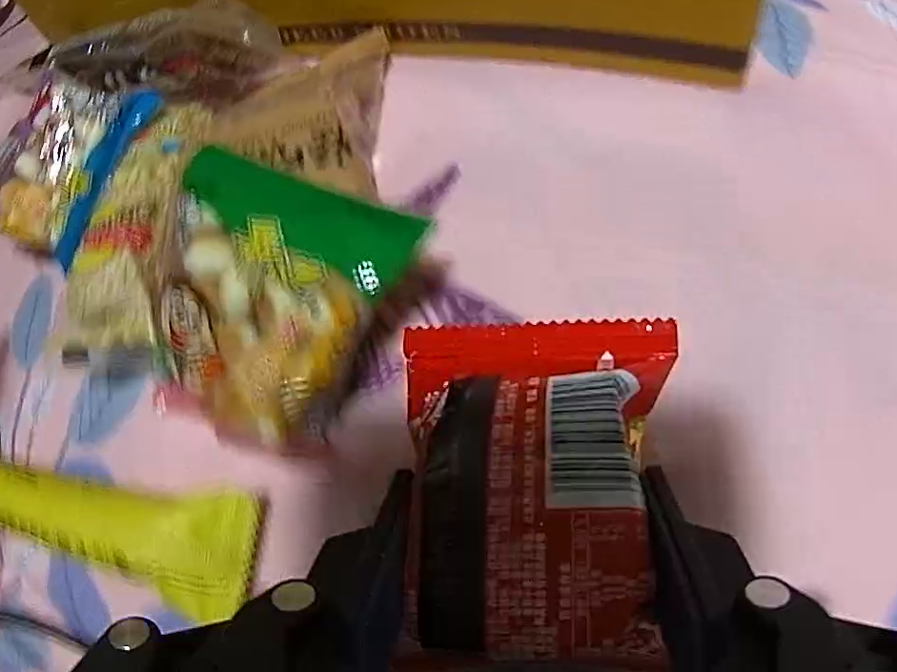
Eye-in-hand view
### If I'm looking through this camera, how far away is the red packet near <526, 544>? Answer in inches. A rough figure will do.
4 in

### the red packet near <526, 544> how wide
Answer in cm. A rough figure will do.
4 cm

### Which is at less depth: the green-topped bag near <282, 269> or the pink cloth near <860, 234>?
the green-topped bag

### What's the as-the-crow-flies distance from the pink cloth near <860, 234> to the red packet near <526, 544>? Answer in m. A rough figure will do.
0.12 m

